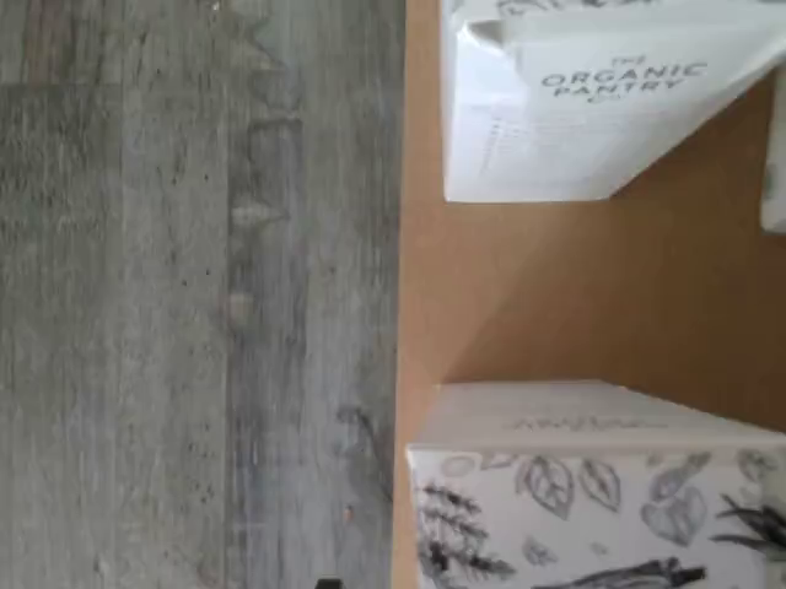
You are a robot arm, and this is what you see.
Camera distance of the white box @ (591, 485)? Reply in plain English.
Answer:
That's 0.117 m.
